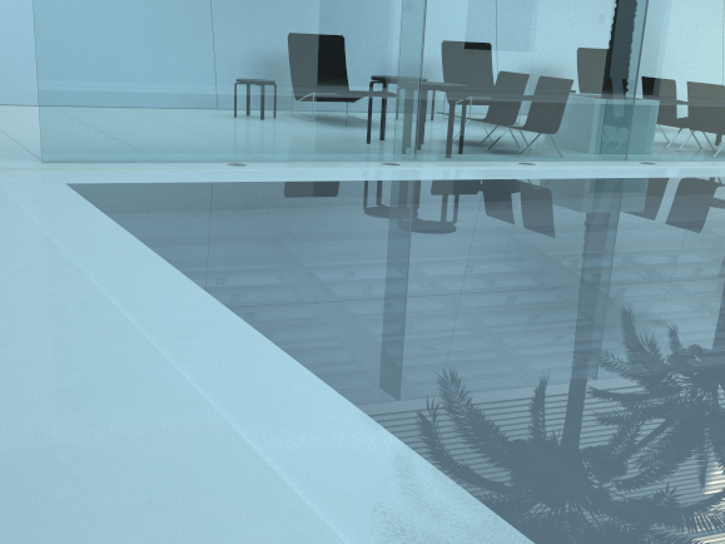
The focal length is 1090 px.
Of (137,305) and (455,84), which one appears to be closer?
(137,305)

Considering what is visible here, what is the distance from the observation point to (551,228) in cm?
876

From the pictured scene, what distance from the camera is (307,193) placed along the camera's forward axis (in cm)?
984

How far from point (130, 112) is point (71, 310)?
564cm

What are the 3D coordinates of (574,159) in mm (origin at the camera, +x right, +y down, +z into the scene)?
(2459, -1274, 13053)

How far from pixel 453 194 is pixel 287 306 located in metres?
4.59

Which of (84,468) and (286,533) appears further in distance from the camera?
(84,468)

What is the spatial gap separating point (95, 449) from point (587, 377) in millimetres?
2304

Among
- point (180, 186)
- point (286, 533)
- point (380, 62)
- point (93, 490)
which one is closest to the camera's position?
point (286, 533)

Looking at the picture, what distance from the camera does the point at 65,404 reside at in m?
4.11

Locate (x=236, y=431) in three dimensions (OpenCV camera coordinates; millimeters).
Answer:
(-458, 574, 3914)

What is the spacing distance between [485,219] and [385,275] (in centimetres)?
239

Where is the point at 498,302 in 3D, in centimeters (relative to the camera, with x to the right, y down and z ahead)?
(78, 18, 625)

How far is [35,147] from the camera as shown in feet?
38.0

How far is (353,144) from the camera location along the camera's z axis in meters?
11.8

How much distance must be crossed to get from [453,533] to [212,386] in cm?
154

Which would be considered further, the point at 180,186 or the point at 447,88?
the point at 447,88

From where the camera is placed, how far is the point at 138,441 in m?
3.77

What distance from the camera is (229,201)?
9.22 meters

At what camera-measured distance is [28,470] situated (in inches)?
137

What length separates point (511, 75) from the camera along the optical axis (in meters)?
12.5

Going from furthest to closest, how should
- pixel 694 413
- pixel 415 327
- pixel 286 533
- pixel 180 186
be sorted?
pixel 180 186
pixel 415 327
pixel 694 413
pixel 286 533

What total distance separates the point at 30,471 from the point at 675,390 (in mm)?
2806
